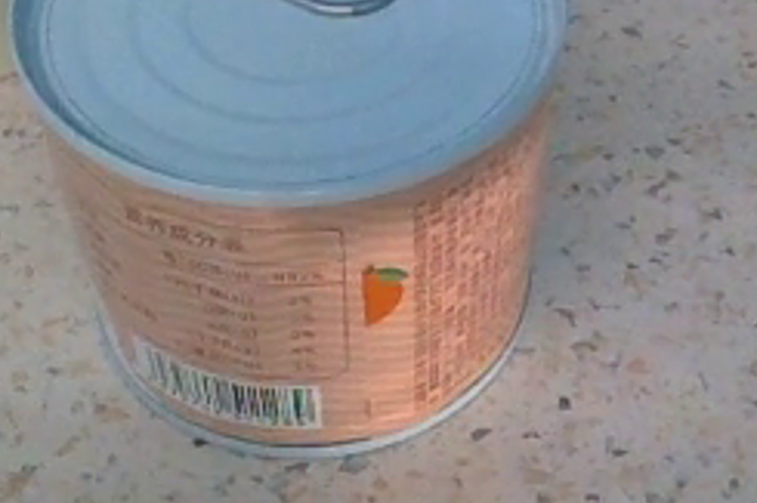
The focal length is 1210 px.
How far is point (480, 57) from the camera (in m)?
0.16
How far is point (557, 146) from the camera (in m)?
0.24
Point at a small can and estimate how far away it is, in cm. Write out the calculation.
Position in the image: (291, 41)
Edges: (38, 109), (540, 178)
Size in the image = √((540 − 38)² + (178 − 109)²) = 507 px
Real size ≈ 6.5 cm
Distance from the camera = focal length × real size / size in the image = 1210 × 6.5 / 507 = 15.5 cm
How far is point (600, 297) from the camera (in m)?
0.21
